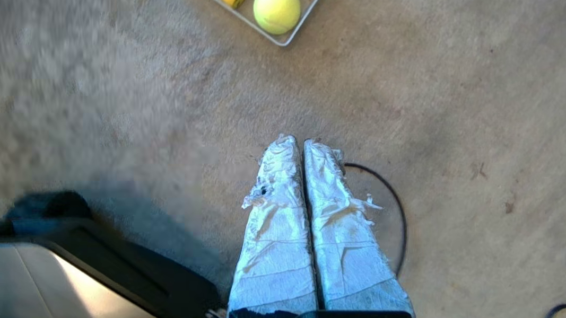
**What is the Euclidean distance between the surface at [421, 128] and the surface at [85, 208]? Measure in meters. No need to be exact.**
0.56 m.

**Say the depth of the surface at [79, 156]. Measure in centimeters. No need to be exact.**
54 cm.

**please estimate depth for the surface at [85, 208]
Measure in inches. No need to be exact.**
21 in.

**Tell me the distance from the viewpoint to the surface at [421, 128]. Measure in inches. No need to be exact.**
22 in.

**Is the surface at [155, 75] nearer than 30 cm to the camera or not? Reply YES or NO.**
NO.

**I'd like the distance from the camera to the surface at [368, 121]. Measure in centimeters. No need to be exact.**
55 cm.

